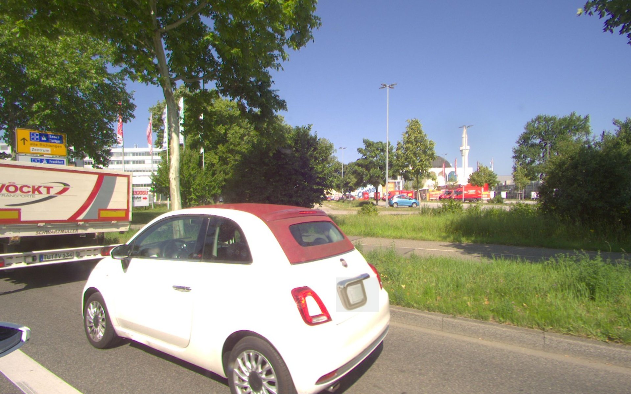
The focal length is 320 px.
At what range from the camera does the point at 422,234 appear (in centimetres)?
1232

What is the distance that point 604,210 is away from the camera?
415 inches

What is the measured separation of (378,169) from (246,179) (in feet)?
73.1

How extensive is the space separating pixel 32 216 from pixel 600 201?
15.1 metres

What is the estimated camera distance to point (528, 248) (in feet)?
32.3

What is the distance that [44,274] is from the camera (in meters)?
7.02

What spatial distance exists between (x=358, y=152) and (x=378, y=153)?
2.64 metres

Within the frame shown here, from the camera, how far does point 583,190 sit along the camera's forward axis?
1068cm

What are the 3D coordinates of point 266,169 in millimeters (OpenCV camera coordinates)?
(-2415, -1602, 15835)

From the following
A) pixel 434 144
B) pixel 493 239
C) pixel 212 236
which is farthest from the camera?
pixel 434 144

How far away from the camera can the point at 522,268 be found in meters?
6.16

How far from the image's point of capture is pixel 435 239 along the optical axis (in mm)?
11701

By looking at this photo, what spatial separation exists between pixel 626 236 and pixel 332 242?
1145 centimetres

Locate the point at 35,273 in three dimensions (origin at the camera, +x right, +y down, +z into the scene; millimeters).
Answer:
(-6281, 1522, 7212)

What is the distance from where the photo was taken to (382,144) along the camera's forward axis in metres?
37.5

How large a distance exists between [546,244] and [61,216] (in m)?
12.5

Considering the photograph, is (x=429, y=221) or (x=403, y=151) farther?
(x=403, y=151)

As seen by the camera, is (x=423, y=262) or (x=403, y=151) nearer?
(x=423, y=262)

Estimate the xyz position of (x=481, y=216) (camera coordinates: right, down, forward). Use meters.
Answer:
(6.55, 0.51, 12.74)

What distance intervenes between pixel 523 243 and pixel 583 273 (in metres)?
6.46

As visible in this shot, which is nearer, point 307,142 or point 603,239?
point 603,239

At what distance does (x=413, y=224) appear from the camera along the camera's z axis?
1345cm

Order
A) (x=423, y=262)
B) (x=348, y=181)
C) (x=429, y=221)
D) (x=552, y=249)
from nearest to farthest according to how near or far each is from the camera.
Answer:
(x=423, y=262) → (x=552, y=249) → (x=429, y=221) → (x=348, y=181)
